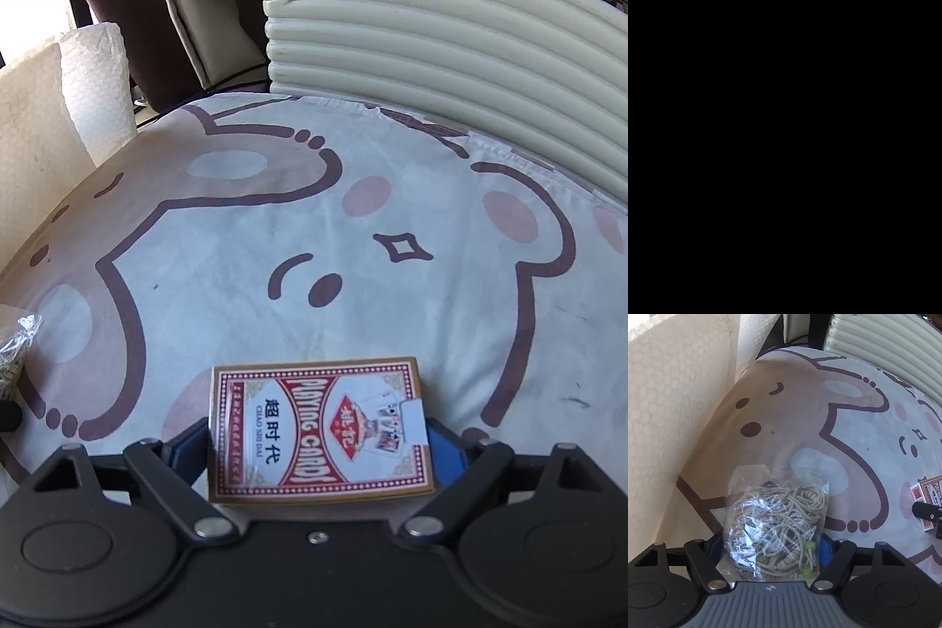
Between the spot at (x=746, y=440) and the spot at (x=780, y=516), what's closest to the camera? The spot at (x=780, y=516).
The spot at (x=864, y=404) vs the spot at (x=914, y=461): is the first one farther from the camera? Yes.
Does the desk at (x=855, y=430) fall at a range of less than 90 millimetres from the camera? No.
Ranking the spot at (x=660, y=366) and the spot at (x=891, y=534) by distance from the camera, which comes out farther? The spot at (x=891, y=534).
